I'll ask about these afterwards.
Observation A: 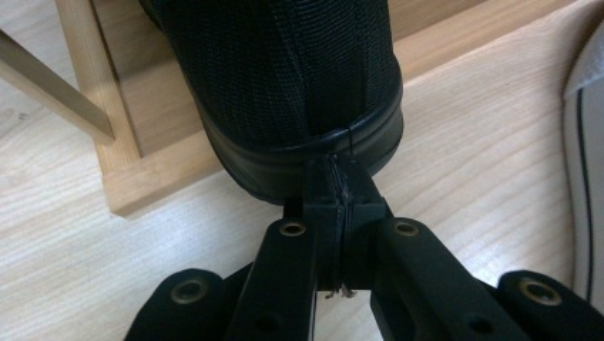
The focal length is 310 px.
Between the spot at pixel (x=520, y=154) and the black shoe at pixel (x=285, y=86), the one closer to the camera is the black shoe at pixel (x=285, y=86).
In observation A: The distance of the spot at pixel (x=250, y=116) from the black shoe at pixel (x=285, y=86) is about 1.8 centimeters.
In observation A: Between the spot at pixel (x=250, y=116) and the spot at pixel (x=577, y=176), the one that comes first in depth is the spot at pixel (x=250, y=116).
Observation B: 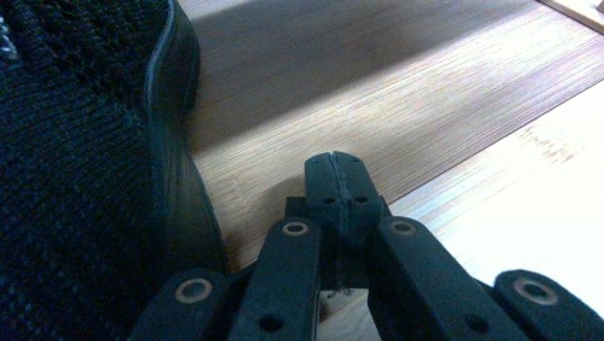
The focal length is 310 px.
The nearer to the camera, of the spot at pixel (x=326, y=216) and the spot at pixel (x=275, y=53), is the spot at pixel (x=326, y=216).
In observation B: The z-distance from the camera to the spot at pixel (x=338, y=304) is 9.0 centimeters.
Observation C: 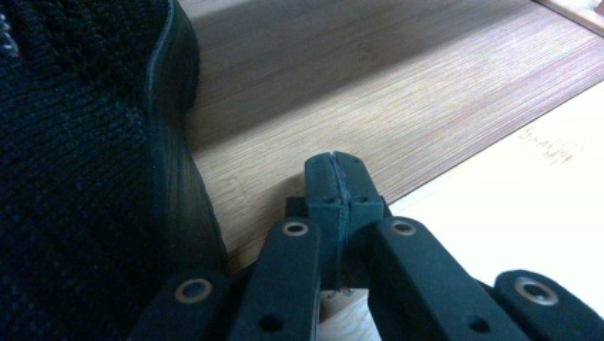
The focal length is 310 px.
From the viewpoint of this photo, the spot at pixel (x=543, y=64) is 15.1 centimeters away.
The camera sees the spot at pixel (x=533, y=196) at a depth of 11.5 centimeters.
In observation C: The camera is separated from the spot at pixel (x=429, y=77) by 14.9 centimeters.
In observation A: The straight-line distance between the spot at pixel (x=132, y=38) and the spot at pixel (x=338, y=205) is 18.1 centimeters.
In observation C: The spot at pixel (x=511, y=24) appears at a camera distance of 16.9 centimeters.
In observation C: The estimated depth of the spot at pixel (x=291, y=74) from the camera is 15.4 centimeters.
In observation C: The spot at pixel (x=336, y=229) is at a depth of 7.7 centimeters.
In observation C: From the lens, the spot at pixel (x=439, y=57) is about 15.7 centimeters away.
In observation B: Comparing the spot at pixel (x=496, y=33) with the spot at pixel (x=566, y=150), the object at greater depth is the spot at pixel (x=496, y=33).
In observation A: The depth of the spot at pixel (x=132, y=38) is 18.9 centimeters.
